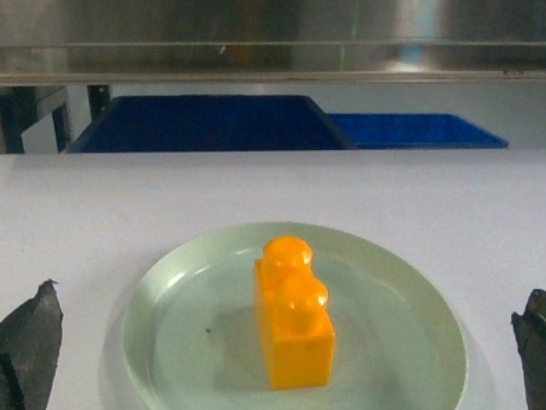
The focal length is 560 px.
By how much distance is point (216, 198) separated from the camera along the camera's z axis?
0.447 metres

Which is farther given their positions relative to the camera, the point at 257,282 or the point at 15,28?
the point at 15,28

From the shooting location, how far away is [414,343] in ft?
1.046

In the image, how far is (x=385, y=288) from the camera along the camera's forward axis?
0.356 metres

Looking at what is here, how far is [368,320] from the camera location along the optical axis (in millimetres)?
334

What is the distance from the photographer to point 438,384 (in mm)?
292

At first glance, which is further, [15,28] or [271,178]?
[271,178]

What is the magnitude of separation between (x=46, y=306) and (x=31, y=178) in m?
0.410

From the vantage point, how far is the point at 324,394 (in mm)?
289

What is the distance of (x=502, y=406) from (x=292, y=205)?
20.8cm

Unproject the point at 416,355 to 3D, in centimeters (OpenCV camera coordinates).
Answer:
(7.7, 8.2, 31.2)

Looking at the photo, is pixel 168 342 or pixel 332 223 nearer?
pixel 168 342

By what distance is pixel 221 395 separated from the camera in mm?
284

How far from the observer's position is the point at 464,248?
406mm

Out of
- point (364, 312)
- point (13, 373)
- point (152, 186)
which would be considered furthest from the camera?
point (152, 186)

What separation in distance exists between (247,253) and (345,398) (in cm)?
12.1

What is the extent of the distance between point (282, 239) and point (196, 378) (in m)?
0.086

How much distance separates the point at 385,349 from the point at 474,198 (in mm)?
198

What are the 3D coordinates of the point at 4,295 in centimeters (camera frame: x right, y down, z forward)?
(-17.1, 5.8, 34.7)

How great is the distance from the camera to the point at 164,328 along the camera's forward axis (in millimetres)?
318

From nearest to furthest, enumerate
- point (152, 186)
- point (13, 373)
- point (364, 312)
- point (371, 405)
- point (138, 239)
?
point (13, 373)
point (371, 405)
point (364, 312)
point (138, 239)
point (152, 186)

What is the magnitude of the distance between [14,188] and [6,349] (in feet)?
1.365

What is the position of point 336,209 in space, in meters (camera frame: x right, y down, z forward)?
(0.049, 0.003, 0.442)
